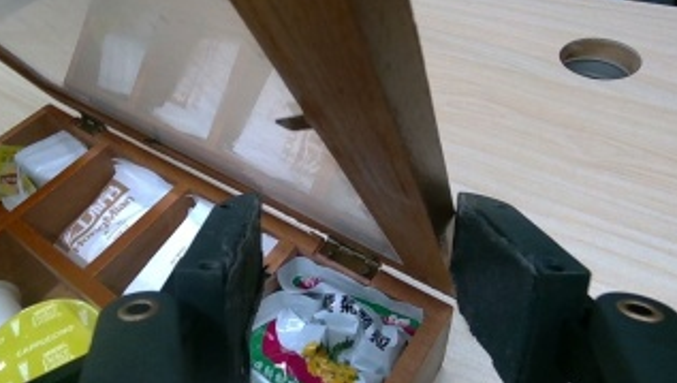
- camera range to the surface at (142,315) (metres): 0.061
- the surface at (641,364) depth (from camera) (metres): 0.054
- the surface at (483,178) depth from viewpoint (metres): 0.266
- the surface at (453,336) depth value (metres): 0.208
